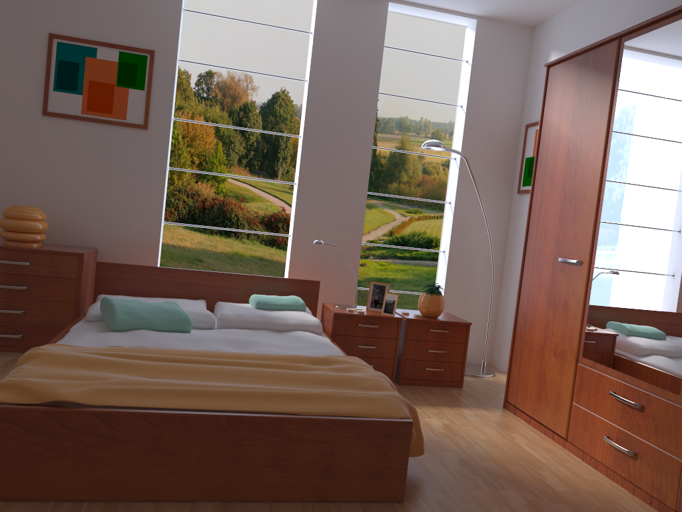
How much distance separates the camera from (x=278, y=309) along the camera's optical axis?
3.58m

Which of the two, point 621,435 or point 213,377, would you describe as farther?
point 621,435

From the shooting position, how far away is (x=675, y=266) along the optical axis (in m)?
2.30

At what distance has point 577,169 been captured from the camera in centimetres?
298

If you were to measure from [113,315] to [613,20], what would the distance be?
10.8 feet

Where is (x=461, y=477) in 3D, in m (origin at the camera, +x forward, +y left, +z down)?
(2.39, -0.49, 0.89)

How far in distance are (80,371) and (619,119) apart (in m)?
2.52

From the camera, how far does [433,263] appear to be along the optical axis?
20.7 ft

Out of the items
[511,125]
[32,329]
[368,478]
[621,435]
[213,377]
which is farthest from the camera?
[511,125]

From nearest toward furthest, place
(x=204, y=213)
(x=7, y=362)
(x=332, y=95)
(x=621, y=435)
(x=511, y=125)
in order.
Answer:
(x=621, y=435), (x=7, y=362), (x=332, y=95), (x=511, y=125), (x=204, y=213)

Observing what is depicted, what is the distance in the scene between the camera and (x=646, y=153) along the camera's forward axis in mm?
2510

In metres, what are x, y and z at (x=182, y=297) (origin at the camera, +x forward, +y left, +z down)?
(3.81, 1.02, 0.27)

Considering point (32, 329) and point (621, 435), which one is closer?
point (621, 435)

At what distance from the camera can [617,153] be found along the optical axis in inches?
106

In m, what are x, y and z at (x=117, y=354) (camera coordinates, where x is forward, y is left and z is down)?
(2.38, 0.90, 0.40)

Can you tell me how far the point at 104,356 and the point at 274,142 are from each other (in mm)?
4128

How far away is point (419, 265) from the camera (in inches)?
249

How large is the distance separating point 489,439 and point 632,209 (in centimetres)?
126

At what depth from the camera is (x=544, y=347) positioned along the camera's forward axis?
3116mm

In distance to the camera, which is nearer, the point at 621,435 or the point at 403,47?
the point at 621,435

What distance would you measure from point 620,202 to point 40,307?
10.5 ft

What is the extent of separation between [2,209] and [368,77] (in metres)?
2.59

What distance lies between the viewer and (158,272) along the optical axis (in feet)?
12.3
